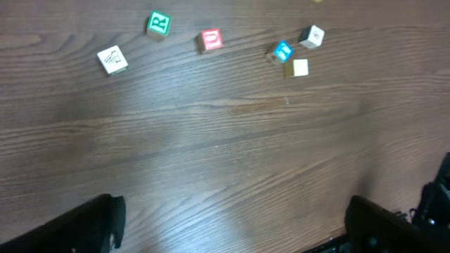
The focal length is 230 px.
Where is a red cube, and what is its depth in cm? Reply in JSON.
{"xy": [209, 41], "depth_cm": 36.5}
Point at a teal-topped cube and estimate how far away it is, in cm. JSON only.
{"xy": [159, 20], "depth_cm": 33.5}
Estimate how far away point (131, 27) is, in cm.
35.0
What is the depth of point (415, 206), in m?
0.66
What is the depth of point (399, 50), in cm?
56.7
